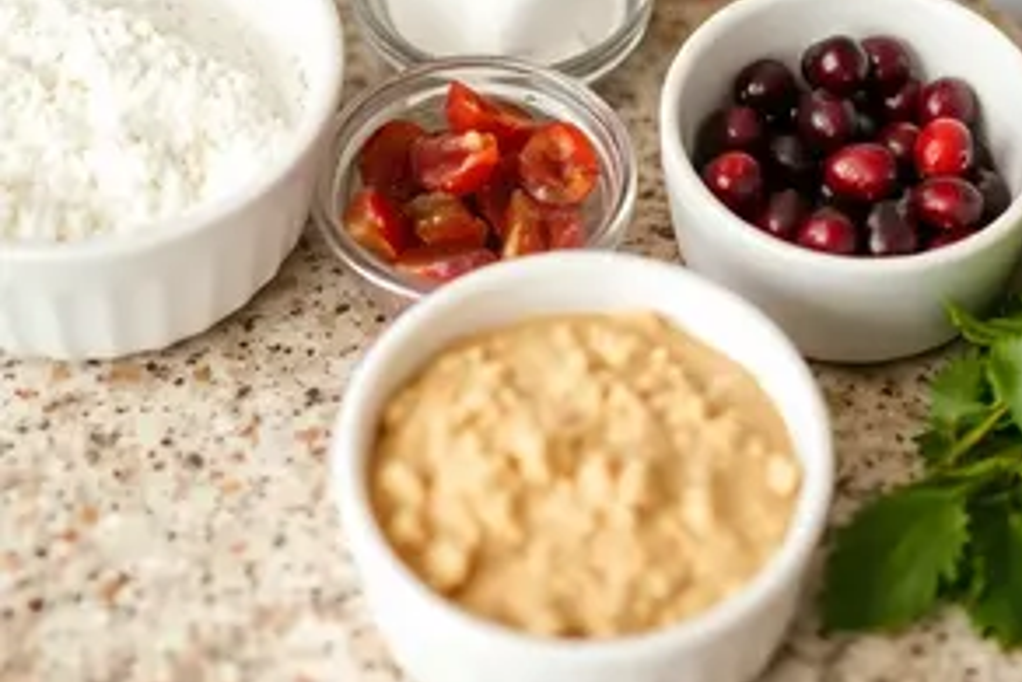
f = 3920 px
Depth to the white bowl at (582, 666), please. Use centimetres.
The white bowl at (582, 666) has a depth from the camera of 69.0 cm.
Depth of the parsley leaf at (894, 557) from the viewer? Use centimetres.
The parsley leaf at (894, 557) has a depth from the camera of 72.6 cm.
